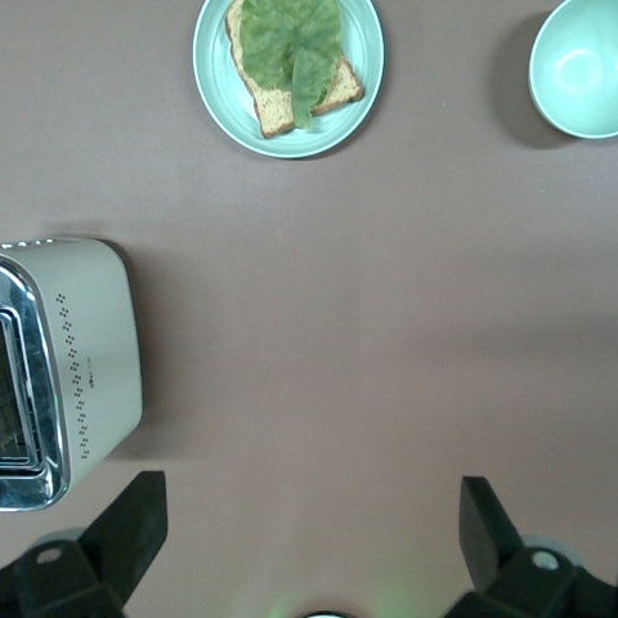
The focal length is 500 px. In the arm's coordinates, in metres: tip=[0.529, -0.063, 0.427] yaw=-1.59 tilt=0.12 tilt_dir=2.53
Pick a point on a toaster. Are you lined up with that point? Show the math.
Toaster: at (34, 314)
Spot straight below the gripper: (360, 299)
Error right in the image ~ -0.277 m
Error up in the image ~ 0.019 m (measured in the arm's xy plane; from this camera angle, the point appears below the landing spot)
Image right, in the arm's axes = (cos(yaw), sin(yaw)) = (cos(-1.59), sin(-1.59)) = (-0.019, -1.000)
Image up, in the arm's axes = (-sin(yaw), cos(yaw)) = (1.000, -0.019)
Move = error right * image right + error up * image up = -0.277 * (-0.019, -1.000) + 0.019 * (1.000, -0.019) = (0.024, 0.277) m
Target = tip + move = (0.529, -0.063) + (0.024, 0.277) = (0.553, 0.214) m
Distance to move = sqrt(0.024**2 + 0.277**2) = 0.278 m
Lined up (within 0.02 m)? 0.278 >= 0.02, so no
